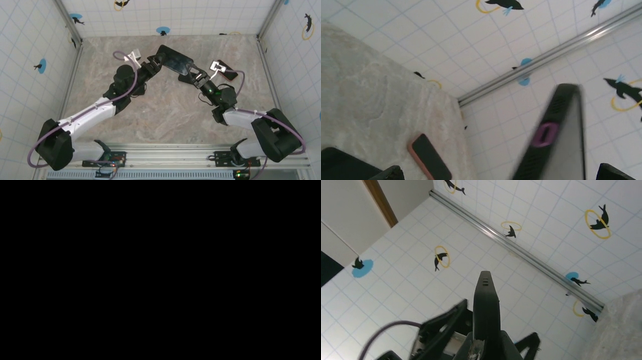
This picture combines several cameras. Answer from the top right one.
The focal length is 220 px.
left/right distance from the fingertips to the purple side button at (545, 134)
right by 0.016 m
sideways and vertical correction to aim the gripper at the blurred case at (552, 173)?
right by 0.019 m, then up by 0.015 m
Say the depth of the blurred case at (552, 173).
about 0.077 m
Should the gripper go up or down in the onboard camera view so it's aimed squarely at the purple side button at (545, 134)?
up
